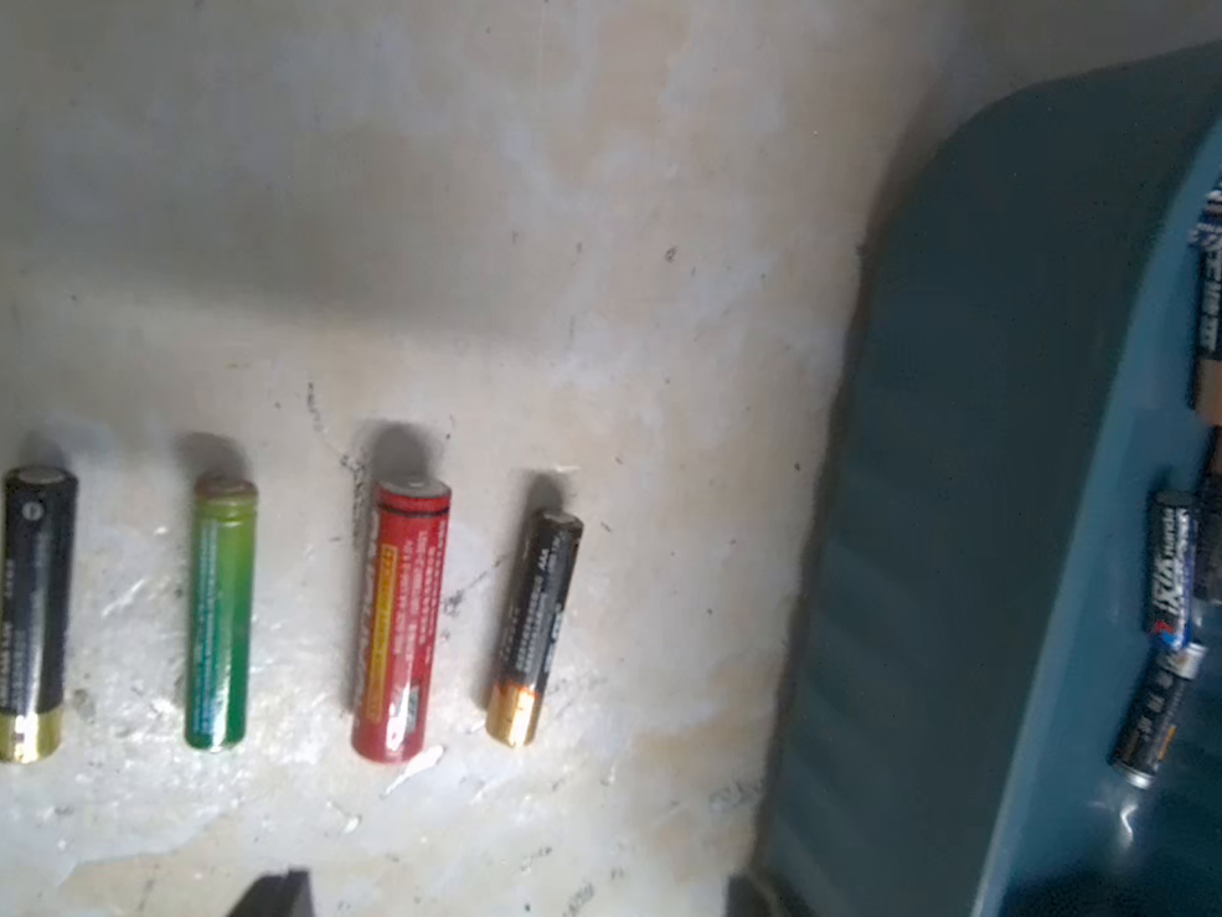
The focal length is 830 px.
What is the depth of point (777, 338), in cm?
16.9
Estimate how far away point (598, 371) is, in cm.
15.7
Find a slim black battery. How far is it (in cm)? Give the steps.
Location: (37, 488)
Edges: (25, 762), (41, 466)
Size in the image = sqrt((41 - 25)^2 + (762 - 466)^2) = 296 px
Actual size: about 4.5 cm
Depth = focal length * actual size / size in the image = 830 * 4.5 / 296 = 12.6 cm
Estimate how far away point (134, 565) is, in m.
0.14
